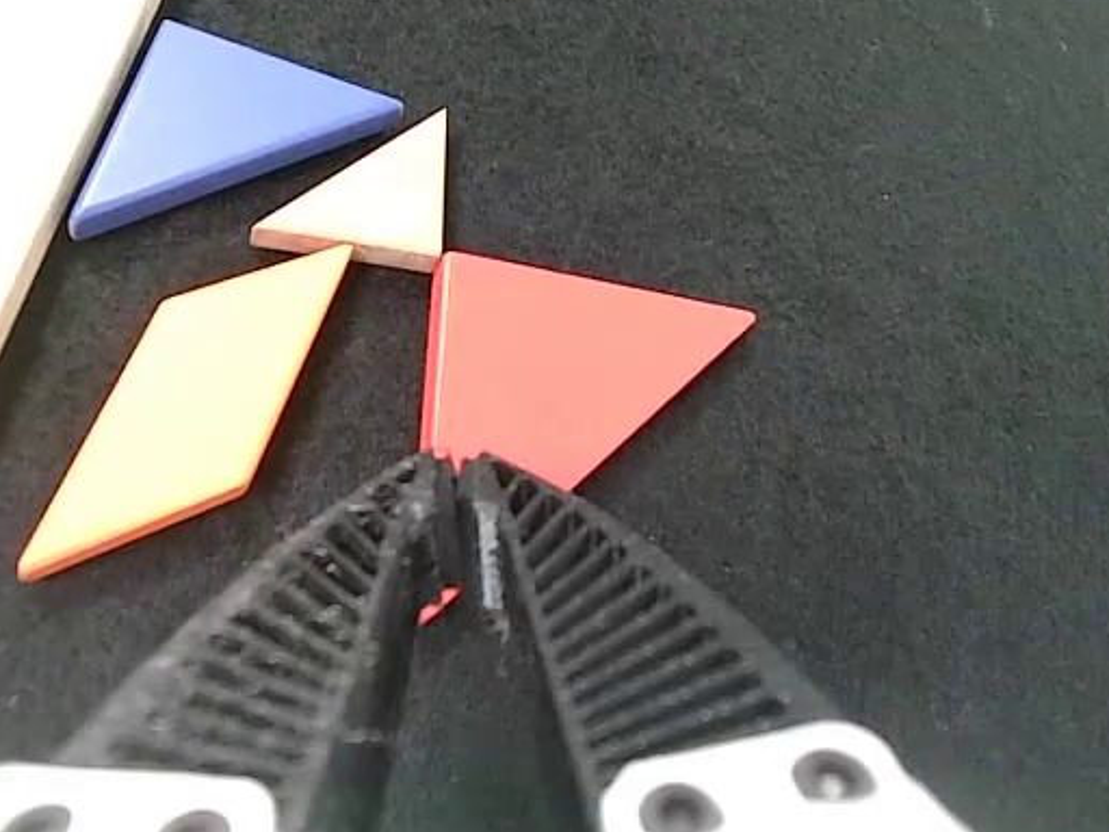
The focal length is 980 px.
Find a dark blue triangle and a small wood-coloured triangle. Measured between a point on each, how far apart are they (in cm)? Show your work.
Dark blue triangle: pixel (213, 128), depth ≈ 17.7 cm
Small wood-coloured triangle: pixel (375, 204), depth ≈ 18.3 cm
Difference in the image plane ≈ 3.1 cm
Depth difference = 18.3 - 17.7 = 0.6 cm
Total distance = sqrt(difference in the image plane^2 + depth difference^2) = sqrt(3.1^2 + 0.6^2) = 3.2 cm
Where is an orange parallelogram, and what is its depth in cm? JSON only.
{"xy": [191, 408], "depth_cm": 15.7}
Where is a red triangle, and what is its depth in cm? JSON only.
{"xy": [546, 362], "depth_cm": 17.9}
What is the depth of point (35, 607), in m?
0.145
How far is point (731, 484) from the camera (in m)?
0.189
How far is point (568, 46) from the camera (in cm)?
21.8
